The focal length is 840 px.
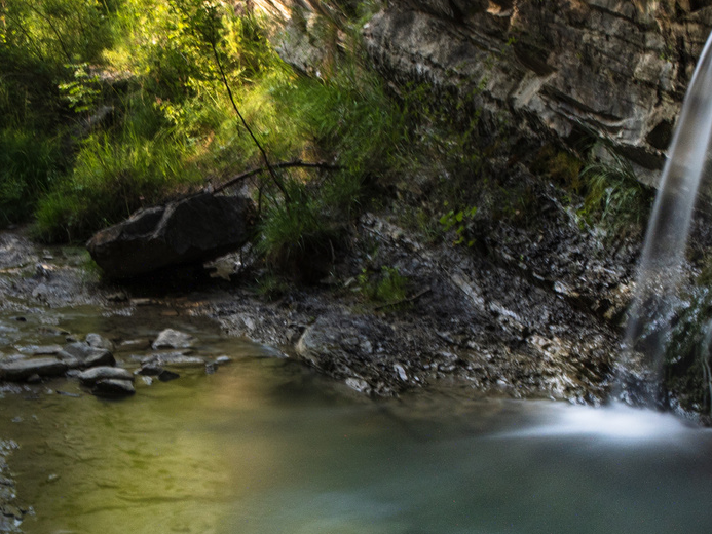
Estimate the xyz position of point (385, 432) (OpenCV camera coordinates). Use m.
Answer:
(0.19, 1.15, 5.72)

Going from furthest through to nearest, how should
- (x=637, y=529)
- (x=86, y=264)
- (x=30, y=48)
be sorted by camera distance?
1. (x=30, y=48)
2. (x=86, y=264)
3. (x=637, y=529)

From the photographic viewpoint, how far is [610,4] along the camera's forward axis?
690 cm

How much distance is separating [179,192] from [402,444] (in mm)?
6145

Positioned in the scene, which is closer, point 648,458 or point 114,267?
point 648,458

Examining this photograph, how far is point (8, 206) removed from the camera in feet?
38.2

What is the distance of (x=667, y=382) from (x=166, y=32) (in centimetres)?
851

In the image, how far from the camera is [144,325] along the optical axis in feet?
26.7

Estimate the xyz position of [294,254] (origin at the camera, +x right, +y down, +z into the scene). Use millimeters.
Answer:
(-669, -116, 8867)

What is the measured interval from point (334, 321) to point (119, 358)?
1.93m

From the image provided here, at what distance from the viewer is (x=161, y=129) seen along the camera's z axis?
465 inches

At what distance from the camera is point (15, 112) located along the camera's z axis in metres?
12.6

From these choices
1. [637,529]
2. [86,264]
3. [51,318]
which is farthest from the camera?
[86,264]

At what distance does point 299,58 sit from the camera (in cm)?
1177

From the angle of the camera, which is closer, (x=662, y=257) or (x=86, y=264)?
(x=662, y=257)

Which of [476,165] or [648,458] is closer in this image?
[648,458]

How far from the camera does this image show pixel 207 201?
9001 millimetres

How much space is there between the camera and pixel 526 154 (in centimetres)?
822

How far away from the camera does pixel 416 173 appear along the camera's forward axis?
8989 mm

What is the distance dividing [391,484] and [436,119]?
5.00 m

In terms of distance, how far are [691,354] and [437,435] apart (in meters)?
1.89

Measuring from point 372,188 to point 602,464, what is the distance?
4.73 meters

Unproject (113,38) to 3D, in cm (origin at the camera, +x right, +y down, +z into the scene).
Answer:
(-396, -366, 1373)
